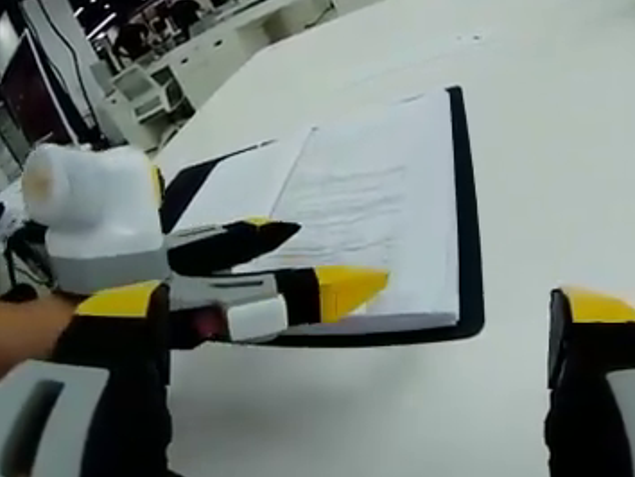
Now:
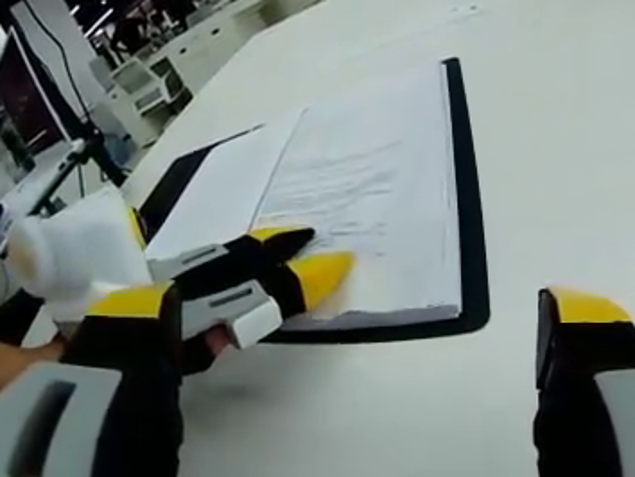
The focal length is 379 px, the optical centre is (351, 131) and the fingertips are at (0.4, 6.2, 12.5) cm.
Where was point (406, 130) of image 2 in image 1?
[412, 154]
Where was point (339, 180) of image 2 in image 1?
[346, 197]
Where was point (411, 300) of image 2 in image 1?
[414, 309]
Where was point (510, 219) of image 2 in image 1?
[505, 238]
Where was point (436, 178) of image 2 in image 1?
[439, 199]
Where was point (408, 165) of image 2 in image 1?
[413, 188]
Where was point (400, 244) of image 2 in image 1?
[404, 259]
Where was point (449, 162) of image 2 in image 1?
[451, 184]
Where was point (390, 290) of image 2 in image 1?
[395, 300]
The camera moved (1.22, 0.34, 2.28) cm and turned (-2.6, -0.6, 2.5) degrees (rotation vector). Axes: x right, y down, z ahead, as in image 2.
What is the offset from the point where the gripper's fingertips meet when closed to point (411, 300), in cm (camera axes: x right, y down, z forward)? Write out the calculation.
In image 1: (414, 309)
Lens distortion: too large to triangulate
Depth ~ 19.4 cm
Right of the camera ~ 3.3 cm
Down from the camera ~ 9.4 cm
From the fingertips = (right, down, depth) - fingertips = (3.3, 9.4, 19.4) - (0.4, 6.2, 12.5) = (2.9, 3.2, 6.9) cm
If I closed now, would that point be between the fingertips? no
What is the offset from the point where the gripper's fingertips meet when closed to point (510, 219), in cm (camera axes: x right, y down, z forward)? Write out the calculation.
In image 1: (505, 238)
Lens distortion: too large to triangulate
Depth ~ 21.9 cm
Right of the camera ~ 9.9 cm
Down from the camera ~ 5.5 cm
From the fingertips = (right, down, depth) - fingertips = (9.9, 5.5, 21.9) - (0.4, 6.2, 12.5) = (9.5, -0.7, 9.4) cm
If I closed now, would that point be between the fingertips? no
